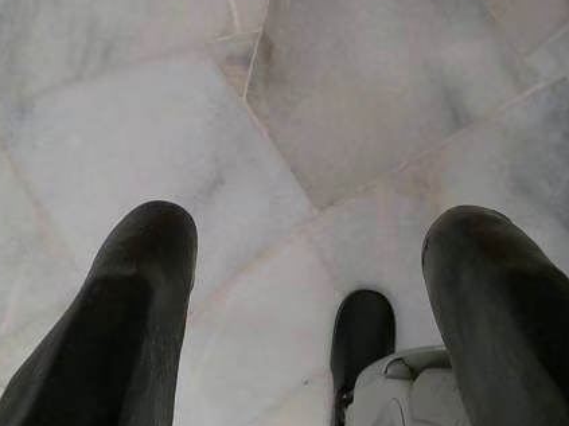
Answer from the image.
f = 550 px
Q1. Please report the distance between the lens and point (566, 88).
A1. 64.8 centimeters

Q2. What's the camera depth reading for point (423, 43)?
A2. 66.2 centimeters

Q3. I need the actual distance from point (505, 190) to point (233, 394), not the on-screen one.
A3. 39.5 centimeters

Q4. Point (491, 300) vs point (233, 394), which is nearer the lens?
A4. point (491, 300)

